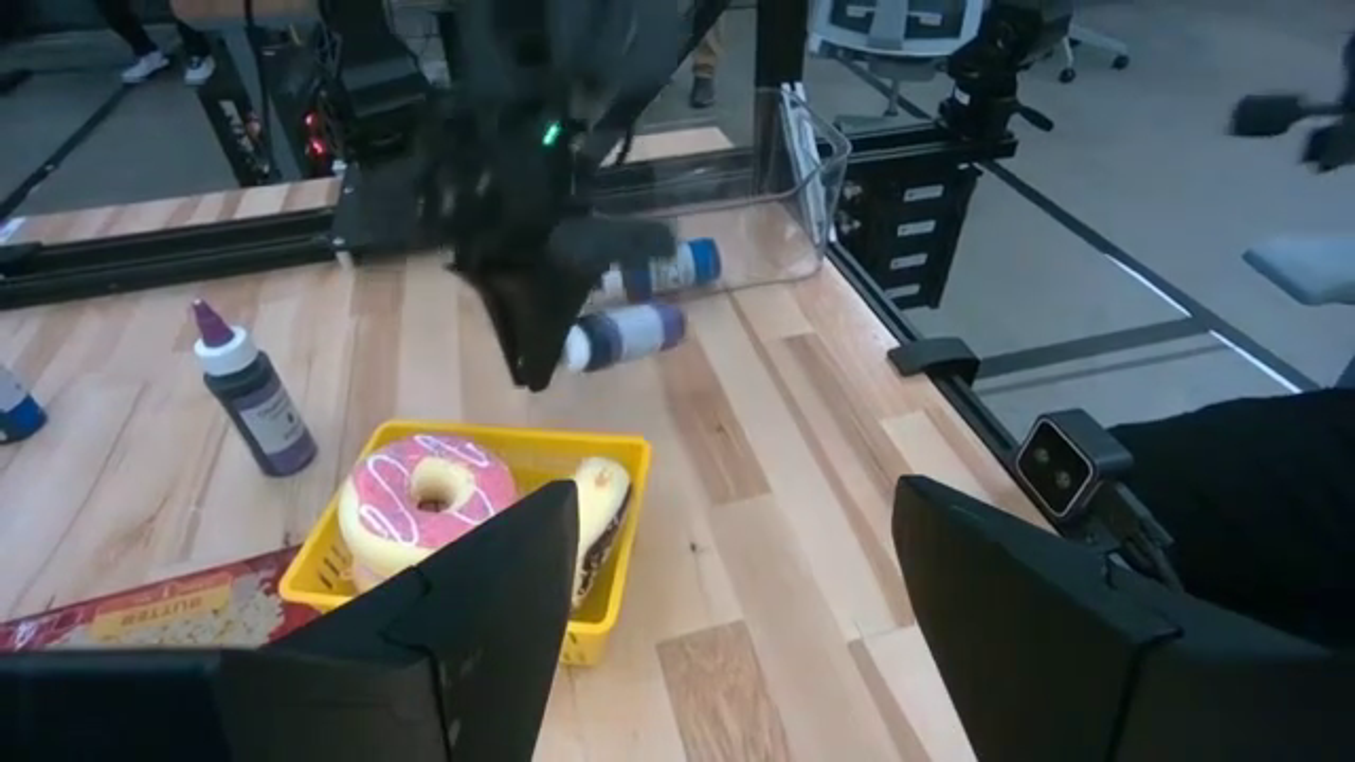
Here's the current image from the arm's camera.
What's the overall length of the small purple bottle seen at 242,379 (centimetres)?
around 11.9 cm
Let me check the distance from the donut seen at 430,485 to the small purple bottle seen at 242,379. In centimetres, please.
around 14.1 cm
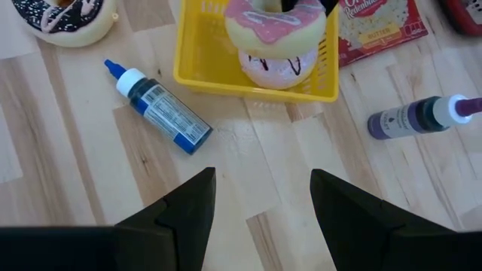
What's the overall length of the blue bottle seen at 154,102 (centimetres)?
around 12.2 cm
Let me check the distance from the yellow basket seen at 208,71 to the blue bottle seen at 154,102. In centimetres, please.
around 7.6 cm
